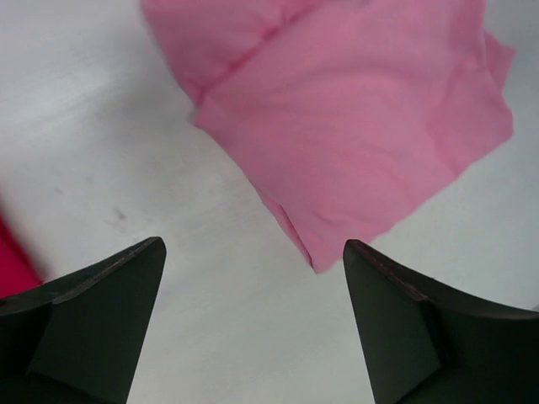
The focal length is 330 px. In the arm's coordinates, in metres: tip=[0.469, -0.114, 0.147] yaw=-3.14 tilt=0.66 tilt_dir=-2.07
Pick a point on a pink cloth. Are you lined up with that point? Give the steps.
Pink cloth: pixel (350, 107)
Where the gripper would land if lowered vertically: (205, 183)
Gap right in the picture: about 0.112 m
Gap up in the picture: about 0.057 m
Picture right, in the arm's axes = (cos(yaw), sin(yaw)) = (cos(-3.14), sin(-3.14)) = (-1.000, -0.002)
Picture up, in the arm's axes = (-sin(yaw), cos(yaw)) = (0.002, -1.000)
Move = gap right * picture right + gap up * picture up = 0.112 * (-1.000, -0.002) + 0.057 * (0.002, -1.000) = (-0.112, -0.057) m
Goal = tip + move = (0.469, -0.114) + (-0.112, -0.057) = (0.357, -0.171) m
Distance to move = sqrt((-0.112)^2 + (-0.057)^2) = 0.126 m
Lined up (within 0.02 m)? 0.126 >= 0.02, so no
